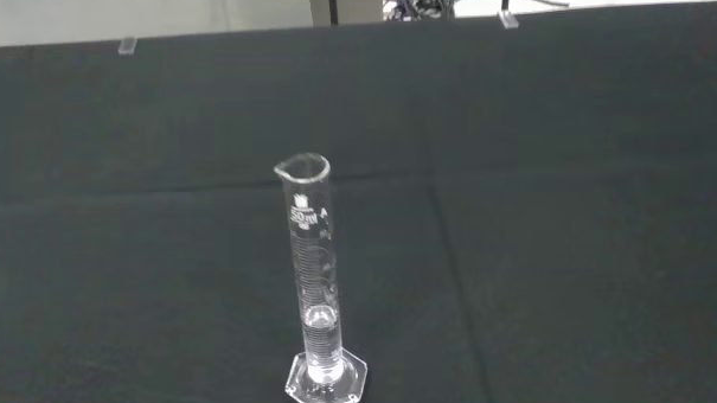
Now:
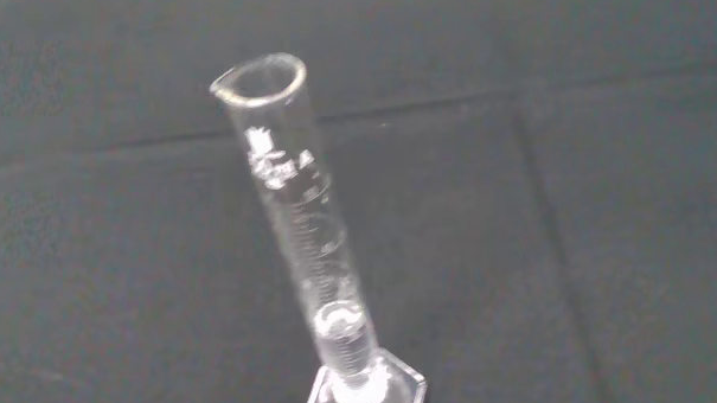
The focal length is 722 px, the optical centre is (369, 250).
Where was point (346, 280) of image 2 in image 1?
[329, 291]
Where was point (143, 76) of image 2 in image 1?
[135, 135]
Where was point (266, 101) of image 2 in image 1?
[307, 180]
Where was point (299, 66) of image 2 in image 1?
[327, 161]
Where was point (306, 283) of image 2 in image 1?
[304, 290]
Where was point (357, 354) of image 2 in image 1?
[330, 341]
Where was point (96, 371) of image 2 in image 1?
[124, 357]
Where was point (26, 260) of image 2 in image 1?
[54, 275]
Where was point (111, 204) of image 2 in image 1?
[120, 235]
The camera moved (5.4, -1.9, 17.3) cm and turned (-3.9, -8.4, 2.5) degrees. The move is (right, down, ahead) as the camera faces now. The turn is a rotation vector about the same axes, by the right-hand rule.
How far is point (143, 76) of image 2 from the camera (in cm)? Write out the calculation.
In image 1: (135, 135)
Lens distortion: small
Without the rotation = (135, 135) rotated by (3.9, 8.4, -2.5) degrees = (240, 97)
Shift in x = 240 - 143 = 97 px
Pixels from centre = 240 - 369 = -129 px
Depth = (focal length * move right - pixels from centre * move ahead) / shift = (722 * 5.4 - (-129) * 17.3) / 97 = (3898.8 - (-2231.7)) / 97 = 6130.5 / 97 = 63.2 cm
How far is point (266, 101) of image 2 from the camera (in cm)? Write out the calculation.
In image 1: (307, 180)
Lens distortion: small
Without the rotation = (307, 180) rotated by (3.9, 8.4, -2.5) degrees = (409, 131)
Shift in x = 409 - 266 = 143 px
Pixels from centre = 409 - 369 = 40 px
Depth = (focal length * move right - pixels from centre * move ahead) / shift = (722 * 5.4 - 40 * 17.3) / 143 = (3898.8 - 692) / 143 = 3206.8 / 143 = 22.4 cm
